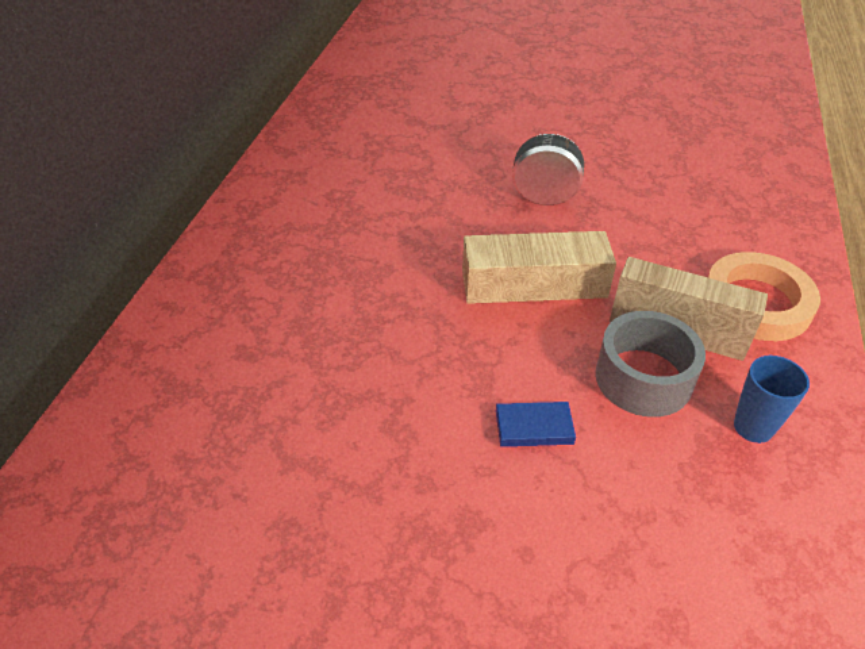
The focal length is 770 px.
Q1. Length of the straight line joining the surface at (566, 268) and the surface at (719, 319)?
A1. 159 mm.

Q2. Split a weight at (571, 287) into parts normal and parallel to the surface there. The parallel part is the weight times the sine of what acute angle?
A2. 90 degrees.

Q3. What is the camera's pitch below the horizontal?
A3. 46 degrees.

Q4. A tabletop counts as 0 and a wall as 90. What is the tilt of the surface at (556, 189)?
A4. 90 degrees.

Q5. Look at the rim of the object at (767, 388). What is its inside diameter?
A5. 45 mm.

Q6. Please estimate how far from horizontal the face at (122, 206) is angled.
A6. 90 degrees.

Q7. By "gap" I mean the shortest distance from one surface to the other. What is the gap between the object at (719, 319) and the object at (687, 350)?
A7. 16 mm.

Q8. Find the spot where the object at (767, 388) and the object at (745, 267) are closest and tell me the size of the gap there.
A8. 97 mm.

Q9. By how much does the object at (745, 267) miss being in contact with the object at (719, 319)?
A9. 5 mm.

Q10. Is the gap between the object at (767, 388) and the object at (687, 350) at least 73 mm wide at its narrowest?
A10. Nope.

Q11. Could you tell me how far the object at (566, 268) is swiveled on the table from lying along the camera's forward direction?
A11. 86 degrees.

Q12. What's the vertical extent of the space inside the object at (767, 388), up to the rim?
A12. 69 mm.

